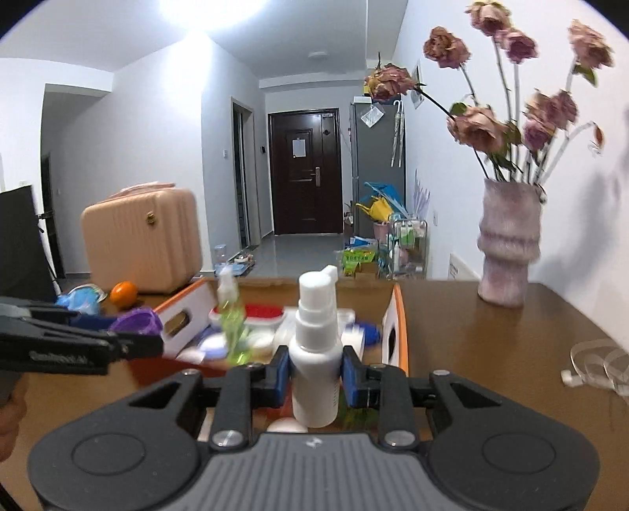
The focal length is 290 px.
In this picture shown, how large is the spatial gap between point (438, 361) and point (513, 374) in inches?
4.19

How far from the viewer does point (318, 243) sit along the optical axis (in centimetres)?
422.7

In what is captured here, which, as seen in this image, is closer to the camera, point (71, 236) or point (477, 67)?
point (477, 67)

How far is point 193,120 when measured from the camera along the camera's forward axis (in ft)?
7.673

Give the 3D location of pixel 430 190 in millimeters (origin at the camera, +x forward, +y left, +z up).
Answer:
(1802, -776, 628)

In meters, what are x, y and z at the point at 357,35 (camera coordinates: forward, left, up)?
(2.384, -0.474, 2.792)

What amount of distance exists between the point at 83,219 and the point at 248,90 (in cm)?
389.7

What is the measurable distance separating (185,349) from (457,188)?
4.627 feet

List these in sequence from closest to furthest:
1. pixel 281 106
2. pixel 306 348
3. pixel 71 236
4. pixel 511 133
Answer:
pixel 306 348 < pixel 511 133 < pixel 71 236 < pixel 281 106

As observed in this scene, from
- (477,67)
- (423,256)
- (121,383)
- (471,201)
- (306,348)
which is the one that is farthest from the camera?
(423,256)

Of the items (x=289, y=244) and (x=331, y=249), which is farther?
(x=289, y=244)

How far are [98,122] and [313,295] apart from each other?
156.39 inches

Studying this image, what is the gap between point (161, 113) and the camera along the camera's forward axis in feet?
7.614

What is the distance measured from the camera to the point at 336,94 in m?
3.928

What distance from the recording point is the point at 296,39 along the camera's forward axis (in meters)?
2.502

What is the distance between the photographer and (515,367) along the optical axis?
310 millimetres

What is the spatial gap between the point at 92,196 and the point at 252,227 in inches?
90.08

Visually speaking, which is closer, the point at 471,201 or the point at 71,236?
the point at 471,201

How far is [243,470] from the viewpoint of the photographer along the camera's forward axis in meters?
0.046

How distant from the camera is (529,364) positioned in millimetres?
308

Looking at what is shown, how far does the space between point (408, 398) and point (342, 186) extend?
4.715 meters

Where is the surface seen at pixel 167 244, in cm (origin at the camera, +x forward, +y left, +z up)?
(54.8, 30.8, 8.0)

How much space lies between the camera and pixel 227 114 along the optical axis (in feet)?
9.552
